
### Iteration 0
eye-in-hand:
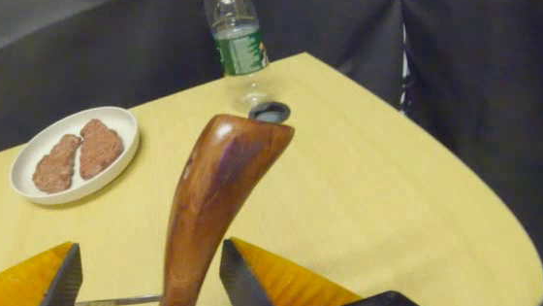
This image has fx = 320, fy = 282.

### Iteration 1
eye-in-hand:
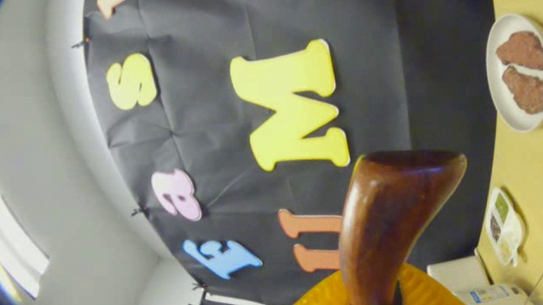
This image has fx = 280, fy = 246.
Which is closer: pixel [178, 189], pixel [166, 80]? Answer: Pixel [166, 80]
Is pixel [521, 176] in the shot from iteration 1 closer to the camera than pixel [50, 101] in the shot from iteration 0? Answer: Yes
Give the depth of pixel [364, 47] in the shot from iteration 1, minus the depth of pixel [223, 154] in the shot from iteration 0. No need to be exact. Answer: 462 mm
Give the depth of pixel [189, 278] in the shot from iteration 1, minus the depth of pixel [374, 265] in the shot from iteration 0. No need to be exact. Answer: 993 mm
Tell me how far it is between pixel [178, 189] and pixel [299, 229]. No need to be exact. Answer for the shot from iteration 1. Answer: Around 464 mm
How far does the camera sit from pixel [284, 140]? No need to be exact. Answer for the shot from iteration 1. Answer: Around 742 mm
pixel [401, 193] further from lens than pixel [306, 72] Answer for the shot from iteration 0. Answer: No
